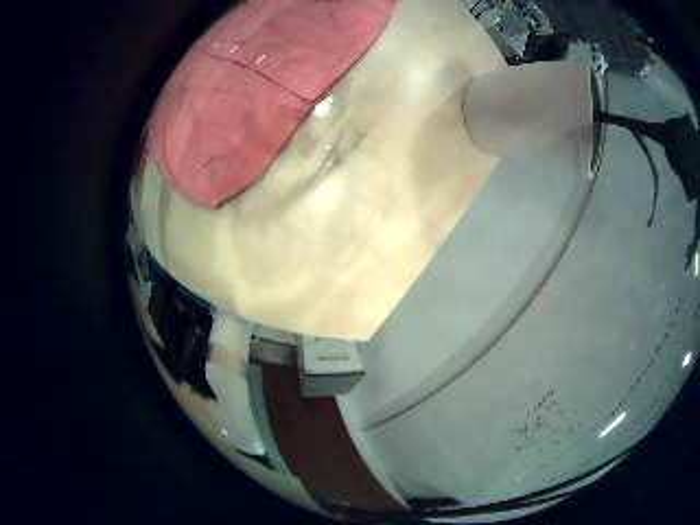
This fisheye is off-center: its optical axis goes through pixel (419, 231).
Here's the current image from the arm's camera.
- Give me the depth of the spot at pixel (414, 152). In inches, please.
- approx. 9.7 in
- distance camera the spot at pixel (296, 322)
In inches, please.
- approx. 10.2 in
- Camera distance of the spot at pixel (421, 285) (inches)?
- approx. 35.1 in
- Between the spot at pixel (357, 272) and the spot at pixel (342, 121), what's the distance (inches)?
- approx. 9.7 in
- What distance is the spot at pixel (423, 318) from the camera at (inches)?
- approx. 31.7 in
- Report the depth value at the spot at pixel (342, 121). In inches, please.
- approx. 7.0 in
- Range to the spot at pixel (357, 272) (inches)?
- approx. 11.3 in
